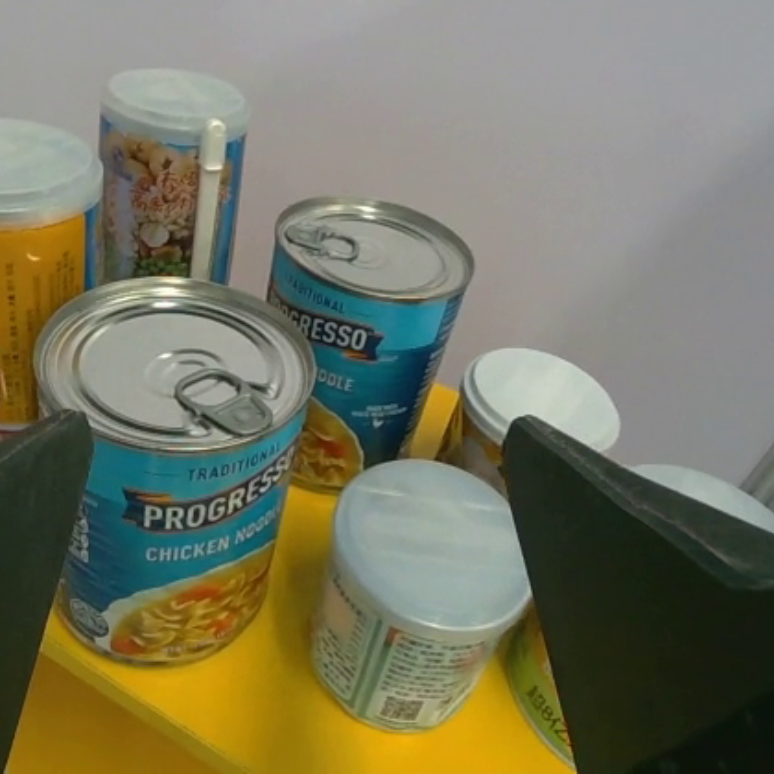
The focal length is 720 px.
After a pan to centre the grey-lidded can at (x=188, y=376) that stops halfway, on which side of centre does the grey-lidded can at (x=188, y=376) remain, right or left? left
Which of the image's two halves, right or left, should you print if you want the grey-lidded can at (x=188, y=376) out of the print? right
